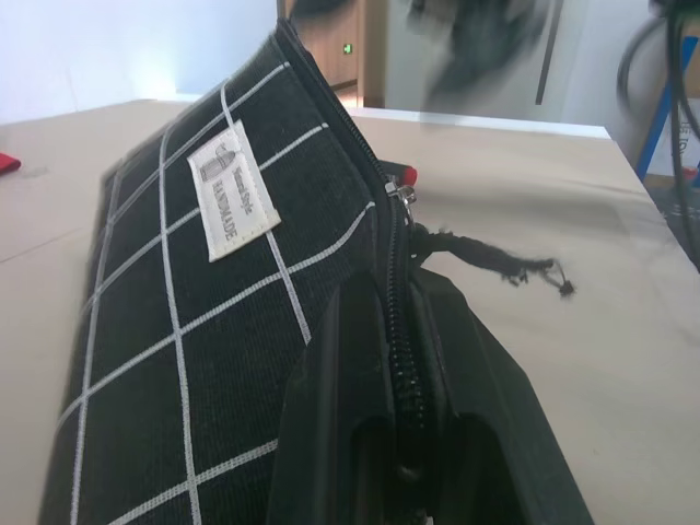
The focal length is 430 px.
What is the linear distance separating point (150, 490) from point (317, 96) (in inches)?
4.86

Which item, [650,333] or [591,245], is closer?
[650,333]

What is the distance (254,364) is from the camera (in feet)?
0.364

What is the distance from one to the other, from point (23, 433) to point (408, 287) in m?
0.151

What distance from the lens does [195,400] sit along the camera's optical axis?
11.5 cm

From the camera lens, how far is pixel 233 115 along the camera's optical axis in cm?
17.1

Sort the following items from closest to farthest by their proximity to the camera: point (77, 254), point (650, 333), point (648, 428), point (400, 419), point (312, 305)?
point (400, 419) → point (312, 305) → point (648, 428) → point (650, 333) → point (77, 254)

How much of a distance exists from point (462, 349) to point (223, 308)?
8.0 centimetres

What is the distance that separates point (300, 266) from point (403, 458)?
0.064m

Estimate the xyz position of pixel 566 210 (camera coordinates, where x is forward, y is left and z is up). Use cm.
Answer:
(32.9, -16.2, 4.0)

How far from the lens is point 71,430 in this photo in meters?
0.139

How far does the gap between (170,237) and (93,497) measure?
0.270 feet

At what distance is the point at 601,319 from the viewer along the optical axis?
20.9 centimetres

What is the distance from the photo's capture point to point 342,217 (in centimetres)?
11.6

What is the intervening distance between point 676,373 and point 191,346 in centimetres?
18.9

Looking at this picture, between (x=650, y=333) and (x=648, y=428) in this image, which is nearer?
(x=648, y=428)

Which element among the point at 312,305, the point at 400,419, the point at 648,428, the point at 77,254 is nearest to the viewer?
the point at 400,419

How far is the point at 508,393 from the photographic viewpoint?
6.2cm

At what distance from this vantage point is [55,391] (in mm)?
168

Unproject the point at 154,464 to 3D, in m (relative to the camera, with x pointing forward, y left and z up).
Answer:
(0.111, 0.051, -0.052)

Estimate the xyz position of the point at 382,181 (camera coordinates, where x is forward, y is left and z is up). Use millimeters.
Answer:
(115, -8, 22)

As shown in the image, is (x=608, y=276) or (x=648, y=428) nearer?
(x=648, y=428)

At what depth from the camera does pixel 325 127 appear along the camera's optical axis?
13.6 centimetres
